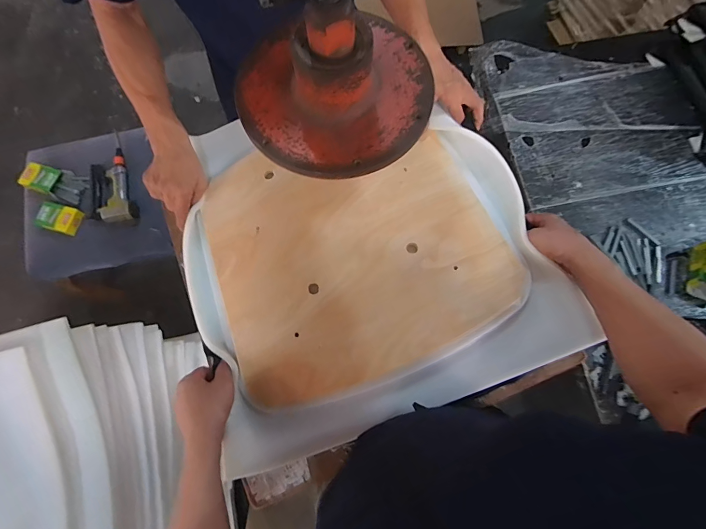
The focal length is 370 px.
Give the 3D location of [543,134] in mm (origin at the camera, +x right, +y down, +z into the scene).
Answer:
(570, -388, 1100)

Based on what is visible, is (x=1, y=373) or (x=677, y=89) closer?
(x=1, y=373)

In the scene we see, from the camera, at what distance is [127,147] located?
1.161m

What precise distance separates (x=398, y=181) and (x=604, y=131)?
2.812 feet

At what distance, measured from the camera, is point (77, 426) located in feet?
2.422

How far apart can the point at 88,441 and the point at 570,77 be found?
159.2cm

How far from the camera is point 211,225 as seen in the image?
2.058 ft

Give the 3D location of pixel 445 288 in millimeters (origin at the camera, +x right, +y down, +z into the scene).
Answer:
(144, 37, 570)

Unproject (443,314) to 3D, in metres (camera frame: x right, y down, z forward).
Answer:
(0.136, 0.076, 0.556)

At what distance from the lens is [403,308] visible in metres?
0.555

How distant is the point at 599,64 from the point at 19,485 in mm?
1787

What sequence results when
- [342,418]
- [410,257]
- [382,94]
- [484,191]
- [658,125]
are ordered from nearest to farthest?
[382,94]
[342,418]
[410,257]
[484,191]
[658,125]

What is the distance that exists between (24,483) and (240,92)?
839mm

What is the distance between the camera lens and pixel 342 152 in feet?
0.847

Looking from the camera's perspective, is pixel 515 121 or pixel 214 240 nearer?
pixel 214 240

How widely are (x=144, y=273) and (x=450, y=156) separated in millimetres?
1607

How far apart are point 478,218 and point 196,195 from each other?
0.475m

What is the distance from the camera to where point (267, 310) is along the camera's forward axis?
1.886 feet

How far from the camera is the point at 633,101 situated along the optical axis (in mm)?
1117

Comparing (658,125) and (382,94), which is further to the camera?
(658,125)

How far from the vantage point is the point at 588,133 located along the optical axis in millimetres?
1095

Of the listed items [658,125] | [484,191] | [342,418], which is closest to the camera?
[342,418]

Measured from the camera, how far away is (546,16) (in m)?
2.110
